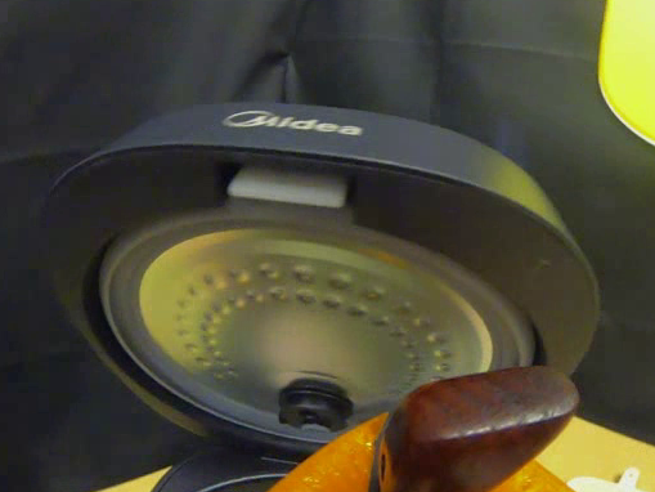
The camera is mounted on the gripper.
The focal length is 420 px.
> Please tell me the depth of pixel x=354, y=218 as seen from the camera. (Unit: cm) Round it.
Approx. 11 cm
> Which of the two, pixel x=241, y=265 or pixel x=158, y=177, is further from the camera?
Pixel x=241, y=265
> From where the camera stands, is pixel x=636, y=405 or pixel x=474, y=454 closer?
Pixel x=474, y=454
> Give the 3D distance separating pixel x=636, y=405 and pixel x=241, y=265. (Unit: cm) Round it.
Approx. 65 cm
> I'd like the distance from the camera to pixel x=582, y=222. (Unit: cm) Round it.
Approx. 49 cm
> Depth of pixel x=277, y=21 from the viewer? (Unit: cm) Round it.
Approx. 77 cm
